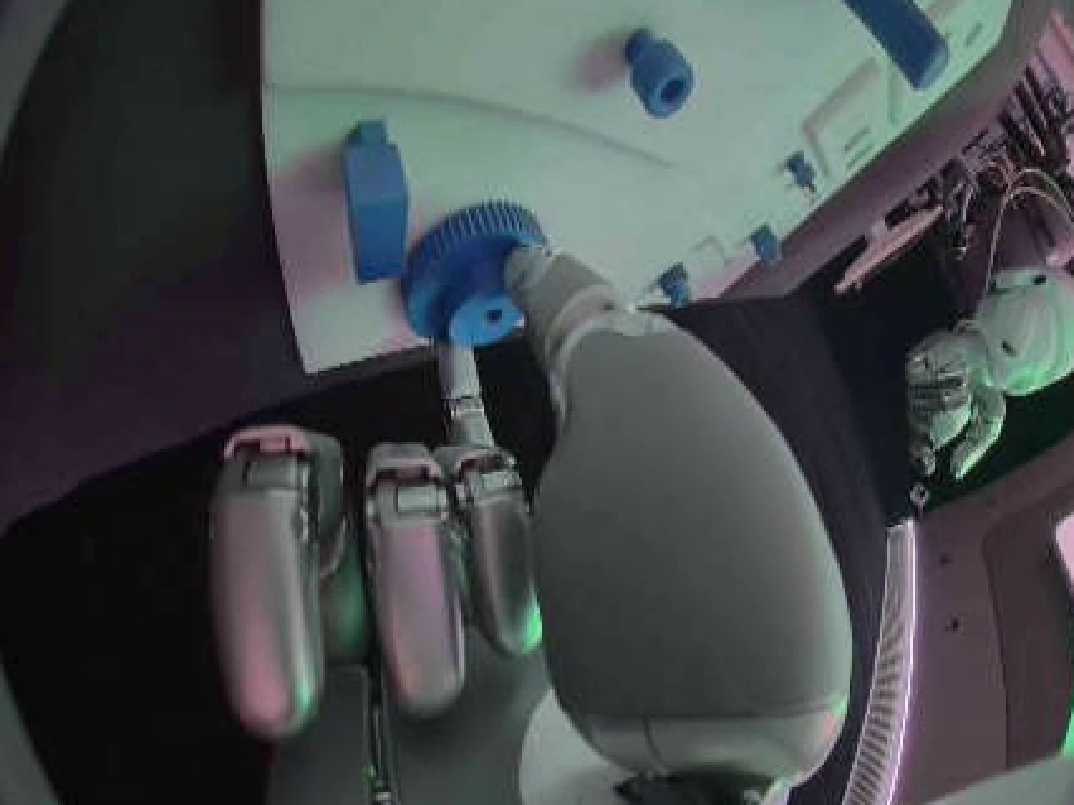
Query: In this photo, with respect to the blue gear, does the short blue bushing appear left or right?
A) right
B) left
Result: A)
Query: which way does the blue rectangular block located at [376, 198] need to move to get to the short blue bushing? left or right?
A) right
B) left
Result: A)
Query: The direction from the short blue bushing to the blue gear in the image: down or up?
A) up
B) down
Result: B)
